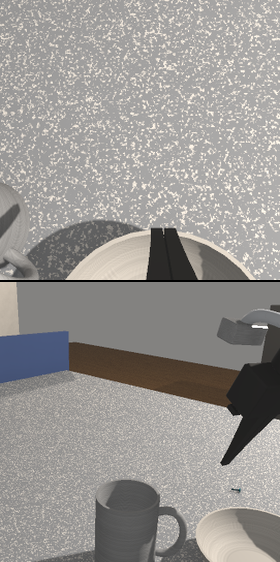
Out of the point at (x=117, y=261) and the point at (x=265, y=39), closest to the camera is the point at (x=117, y=261).
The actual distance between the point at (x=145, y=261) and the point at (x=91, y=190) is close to 73 mm.
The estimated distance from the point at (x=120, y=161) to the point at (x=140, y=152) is 19 mm.
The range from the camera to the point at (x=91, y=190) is 276 mm.
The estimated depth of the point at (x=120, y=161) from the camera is 282 mm.
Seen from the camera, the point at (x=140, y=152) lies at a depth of 284 mm.
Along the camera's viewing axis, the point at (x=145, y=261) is 247 mm out.
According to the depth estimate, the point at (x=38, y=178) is 280 mm from the camera.
